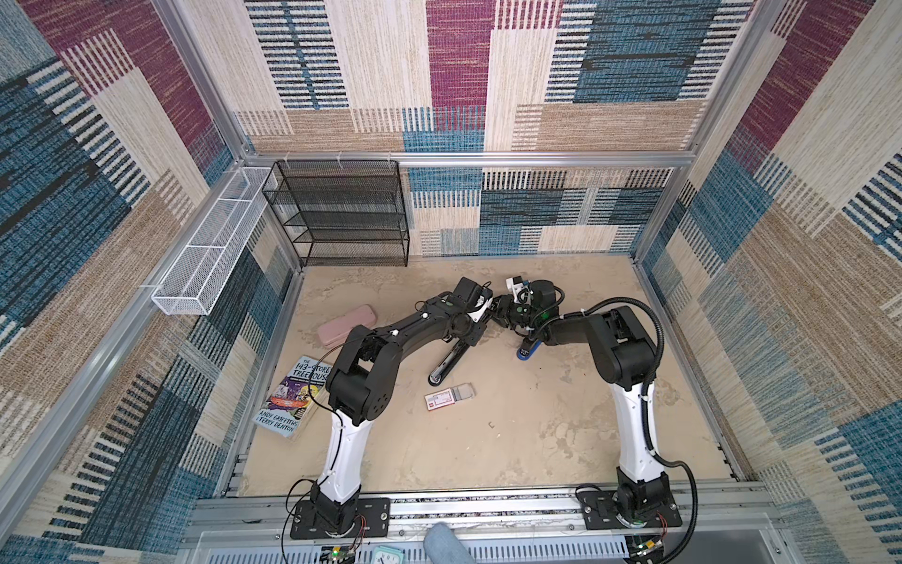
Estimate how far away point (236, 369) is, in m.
0.912
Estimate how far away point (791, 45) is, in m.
0.705
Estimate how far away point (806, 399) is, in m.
0.685
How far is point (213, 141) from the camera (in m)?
0.858
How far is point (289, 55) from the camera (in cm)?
77.9
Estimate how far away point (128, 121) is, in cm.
62.5
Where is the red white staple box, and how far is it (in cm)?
(442, 398), 90.5 cm
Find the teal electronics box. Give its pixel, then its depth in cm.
(385, 554), 68.6 cm
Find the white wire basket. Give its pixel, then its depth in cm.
(195, 281), 71.8 cm
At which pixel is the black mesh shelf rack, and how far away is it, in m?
(335, 213), 1.125 m
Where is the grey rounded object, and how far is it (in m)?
(442, 545), 0.688 m
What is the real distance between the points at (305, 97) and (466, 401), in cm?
83.8
